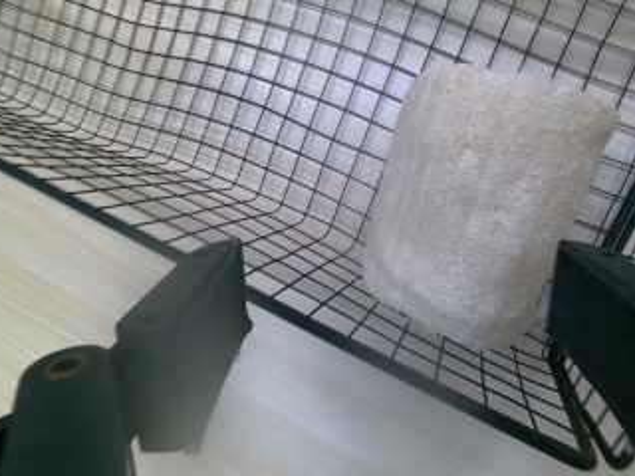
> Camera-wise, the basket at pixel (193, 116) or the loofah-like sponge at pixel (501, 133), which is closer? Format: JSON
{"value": "loofah-like sponge"}
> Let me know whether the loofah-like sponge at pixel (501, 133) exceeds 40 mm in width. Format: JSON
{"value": true}
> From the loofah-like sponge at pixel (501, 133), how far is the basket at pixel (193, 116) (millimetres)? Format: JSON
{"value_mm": 162}
